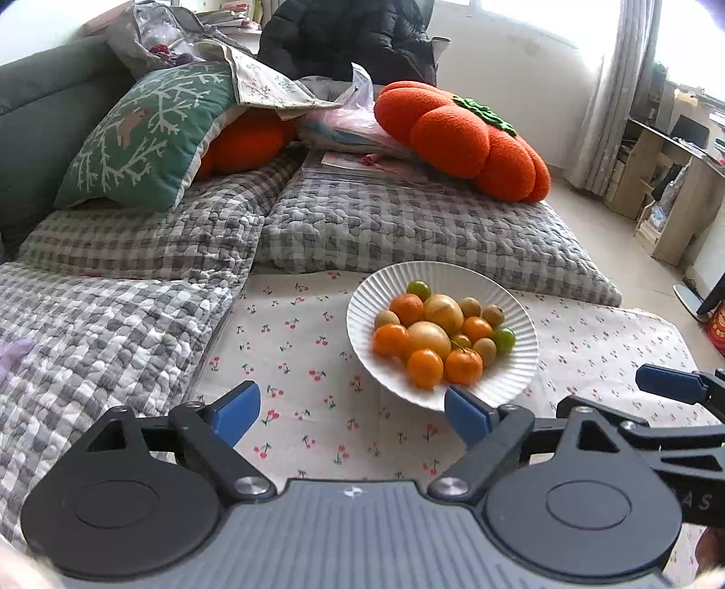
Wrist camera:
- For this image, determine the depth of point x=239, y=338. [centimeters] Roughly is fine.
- Point x=239, y=338 sits about 36 cm away.
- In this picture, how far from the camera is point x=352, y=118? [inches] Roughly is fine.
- 23 in or so.
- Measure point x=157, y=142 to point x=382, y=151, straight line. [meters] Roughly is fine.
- Estimated: 0.39 m.
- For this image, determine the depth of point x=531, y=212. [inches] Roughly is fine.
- The depth is 20 in.
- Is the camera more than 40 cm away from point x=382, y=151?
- Yes.
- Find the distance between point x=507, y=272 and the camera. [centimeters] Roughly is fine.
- The depth is 44 cm.
